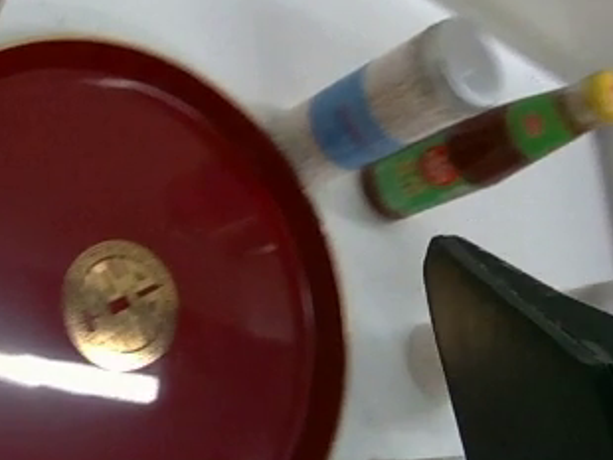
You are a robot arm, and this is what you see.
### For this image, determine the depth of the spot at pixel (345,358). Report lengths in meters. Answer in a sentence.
The range from the camera to the spot at pixel (345,358) is 0.489 meters.

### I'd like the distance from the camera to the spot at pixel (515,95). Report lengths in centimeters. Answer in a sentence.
In this image, the depth of the spot at pixel (515,95) is roughly 80.3 centimeters.

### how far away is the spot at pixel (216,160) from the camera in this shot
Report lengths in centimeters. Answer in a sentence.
The spot at pixel (216,160) is at a depth of 49.1 centimeters.

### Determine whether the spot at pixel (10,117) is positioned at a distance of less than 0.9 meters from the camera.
Yes.

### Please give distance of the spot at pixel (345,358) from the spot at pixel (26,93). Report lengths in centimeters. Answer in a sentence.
The straight-line distance between the spot at pixel (345,358) and the spot at pixel (26,93) is 24.8 centimeters.

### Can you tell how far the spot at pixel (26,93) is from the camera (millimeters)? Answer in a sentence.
From where the picture was taken, the spot at pixel (26,93) is about 410 millimeters away.

